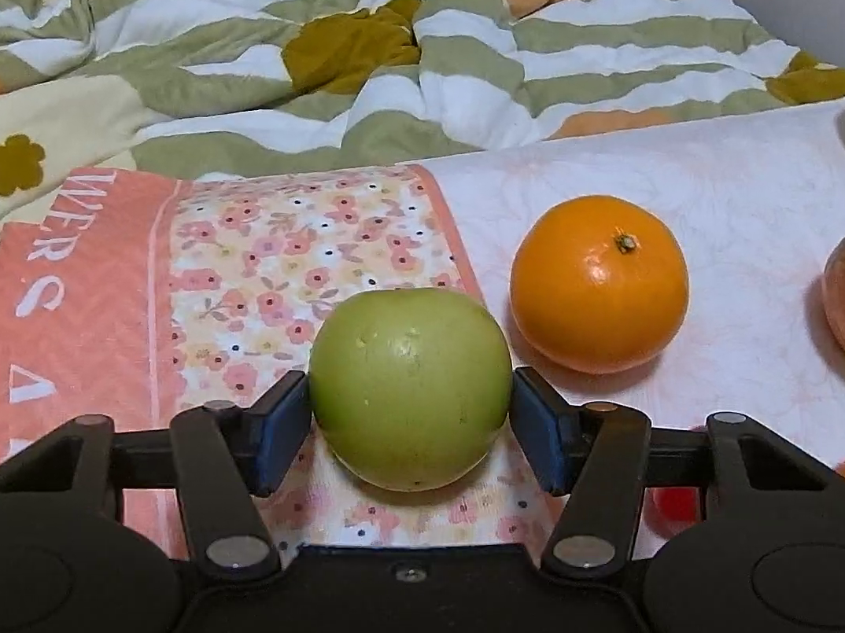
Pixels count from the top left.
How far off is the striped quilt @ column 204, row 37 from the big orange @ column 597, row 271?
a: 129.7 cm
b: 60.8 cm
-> b
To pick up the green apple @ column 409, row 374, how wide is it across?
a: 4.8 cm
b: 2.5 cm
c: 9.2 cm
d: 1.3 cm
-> a
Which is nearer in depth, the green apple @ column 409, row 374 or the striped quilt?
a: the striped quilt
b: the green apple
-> b
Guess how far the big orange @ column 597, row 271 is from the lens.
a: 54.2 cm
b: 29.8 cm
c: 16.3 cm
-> c
